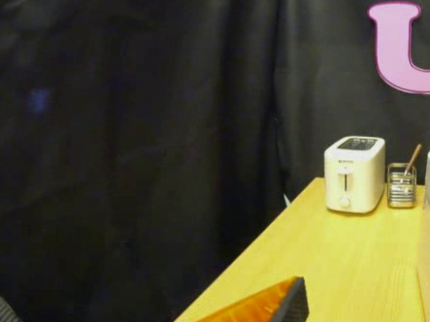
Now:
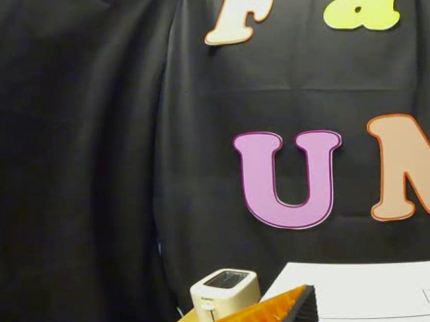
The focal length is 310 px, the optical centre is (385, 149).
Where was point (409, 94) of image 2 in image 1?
out of view
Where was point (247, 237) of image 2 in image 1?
[373, 104]
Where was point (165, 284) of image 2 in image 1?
[277, 160]
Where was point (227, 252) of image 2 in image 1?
[354, 119]
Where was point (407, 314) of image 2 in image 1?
out of view
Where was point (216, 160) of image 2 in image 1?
[347, 30]
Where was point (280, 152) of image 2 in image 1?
[417, 20]
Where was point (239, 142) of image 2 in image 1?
[374, 11]
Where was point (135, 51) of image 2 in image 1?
out of view
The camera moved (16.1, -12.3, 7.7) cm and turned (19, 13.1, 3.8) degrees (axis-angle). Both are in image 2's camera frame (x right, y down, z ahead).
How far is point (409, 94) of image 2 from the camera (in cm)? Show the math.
Same point in image 1: out of view, so can't triangulate
Depth ≈ 80.5 cm
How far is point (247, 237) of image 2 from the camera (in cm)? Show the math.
Same point in image 1: (373, 104)
Lens distortion: too large to triangulate
Depth ≈ 75.3 cm
